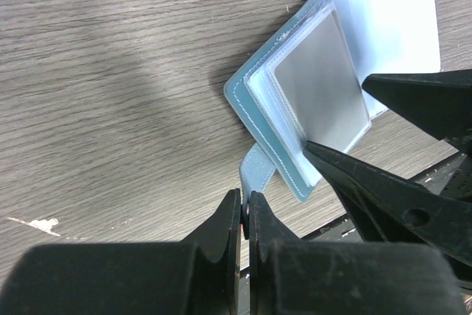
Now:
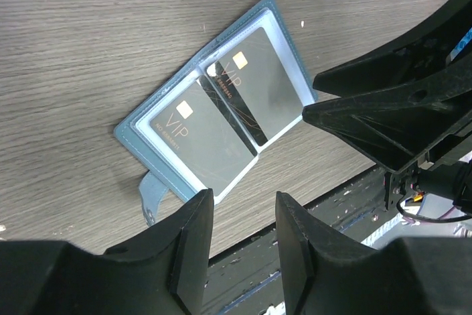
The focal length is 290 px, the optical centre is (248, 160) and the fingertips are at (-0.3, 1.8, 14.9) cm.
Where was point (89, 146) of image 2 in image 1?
[153, 124]
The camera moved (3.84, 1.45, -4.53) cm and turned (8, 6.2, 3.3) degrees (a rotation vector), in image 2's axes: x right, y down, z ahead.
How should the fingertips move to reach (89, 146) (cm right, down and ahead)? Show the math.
Match in image 1: (153, 124)
Lens distortion: small
Corrected for the turn = (153, 124) rotated by (-8, -6.2, -3.3) degrees = (117, 171)
Disparity in x = 117 - 89 = 28 px
Pixels from centre = 117 - 248 = -131 px
Depth = (focal length * move right - pixels from centre * move ahead) / disparity = (290 * 3.84 - (-131) * (-4.53)) / 28 = (1113.6 - 593.43) / 28 = 520.17 / 28 = 18.6 cm
Right of the camera = (x - centre x) * depth / focal length = (89 - 248) * 18.6 / 290 = -10.2 cm
Down from the camera = (y - centre y) * depth / focal length = (146 - 160) * 18.6 / 290 = -0.9 cm
Offset = (right, down, depth) - fingertips = (-10.2, -0.9, 18.6) - (-0.3, 1.8, 14.9) = (-9.9, -2.7, 3.7) cm
Between the fingers? no
